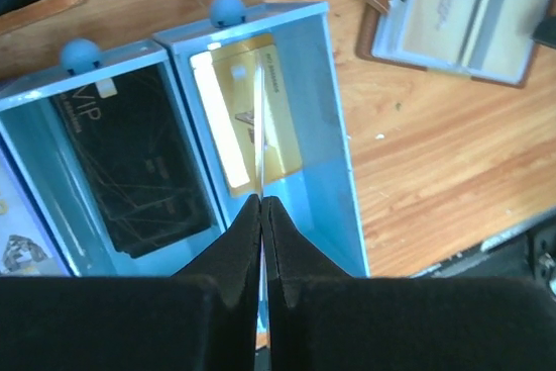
- end effector approach distance the gold VIP card at x=225, y=66: 127 mm
- tool tip to the black VIP card at x=118, y=115 along axis: 87 mm
- TCP lateral offset to the black VIP card at x=118, y=115: 83 mm to the left
